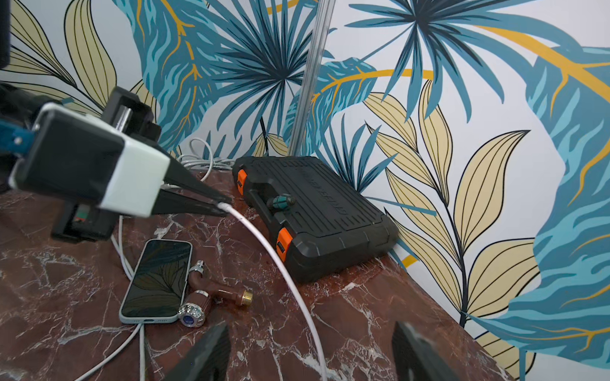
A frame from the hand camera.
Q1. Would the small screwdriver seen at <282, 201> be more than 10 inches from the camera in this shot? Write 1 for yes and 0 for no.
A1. 1

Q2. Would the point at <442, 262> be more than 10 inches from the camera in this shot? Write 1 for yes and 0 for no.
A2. 1

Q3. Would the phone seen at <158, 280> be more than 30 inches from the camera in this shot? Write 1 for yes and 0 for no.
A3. 0

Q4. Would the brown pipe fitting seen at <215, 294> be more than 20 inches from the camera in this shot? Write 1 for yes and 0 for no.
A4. 0

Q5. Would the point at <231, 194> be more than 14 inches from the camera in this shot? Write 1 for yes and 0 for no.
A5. 1

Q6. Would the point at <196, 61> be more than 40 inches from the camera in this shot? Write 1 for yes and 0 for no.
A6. 0

